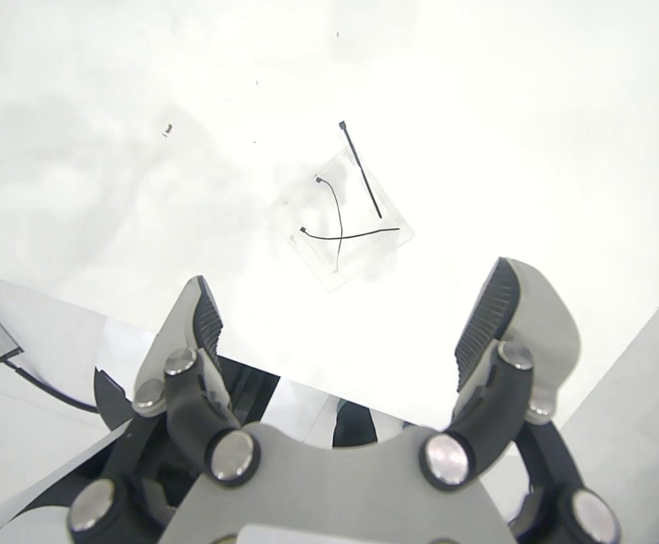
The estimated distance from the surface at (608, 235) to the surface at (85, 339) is 155 centimeters.
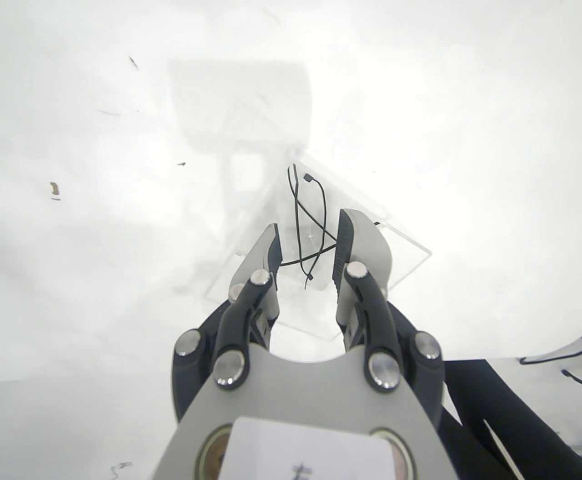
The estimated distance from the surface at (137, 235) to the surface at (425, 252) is 22 centimeters.
